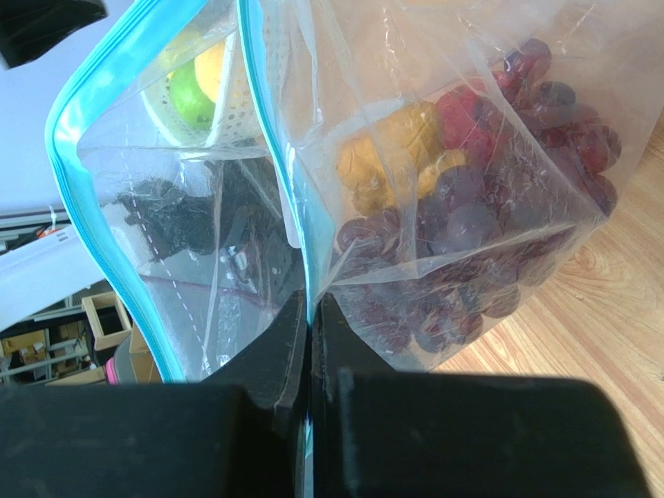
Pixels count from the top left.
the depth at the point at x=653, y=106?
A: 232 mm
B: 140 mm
A
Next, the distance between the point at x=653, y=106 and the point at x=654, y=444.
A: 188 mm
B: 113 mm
A
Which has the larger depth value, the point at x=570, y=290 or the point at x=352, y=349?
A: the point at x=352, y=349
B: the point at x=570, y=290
B
